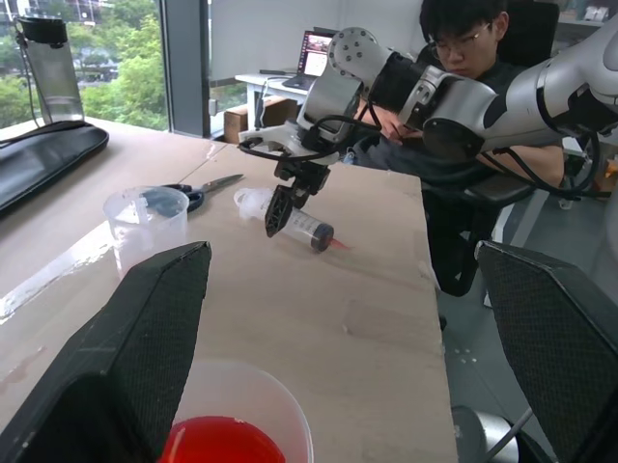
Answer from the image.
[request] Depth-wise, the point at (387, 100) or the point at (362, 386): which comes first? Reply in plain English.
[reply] The point at (362, 386) is closer.
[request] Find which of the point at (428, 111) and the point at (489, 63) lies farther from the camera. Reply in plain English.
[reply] I think the point at (489, 63).
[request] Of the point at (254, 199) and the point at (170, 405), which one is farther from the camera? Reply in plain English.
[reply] The point at (254, 199) is more distant.
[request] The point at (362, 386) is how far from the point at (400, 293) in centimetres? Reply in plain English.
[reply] I get 13.4 centimetres.
